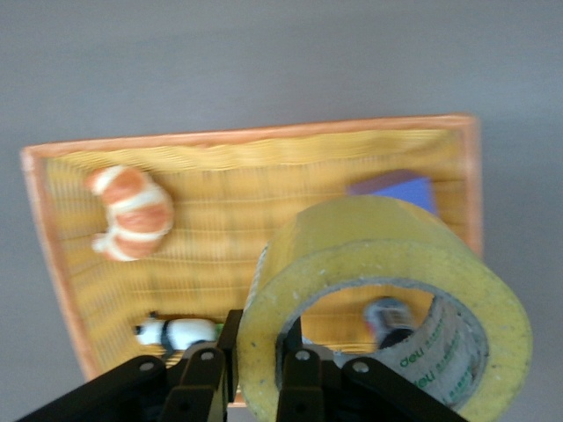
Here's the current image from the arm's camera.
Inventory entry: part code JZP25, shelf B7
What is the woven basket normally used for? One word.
Storage
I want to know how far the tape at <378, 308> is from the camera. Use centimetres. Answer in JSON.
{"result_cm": 36.7}
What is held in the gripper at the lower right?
A roll of tape
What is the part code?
JZP25
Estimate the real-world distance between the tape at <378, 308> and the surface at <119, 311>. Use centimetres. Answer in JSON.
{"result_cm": 29.2}
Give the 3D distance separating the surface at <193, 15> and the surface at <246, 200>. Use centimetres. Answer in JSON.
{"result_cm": 18.8}
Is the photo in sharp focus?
No, the photo is rather blurry, especially in the background.
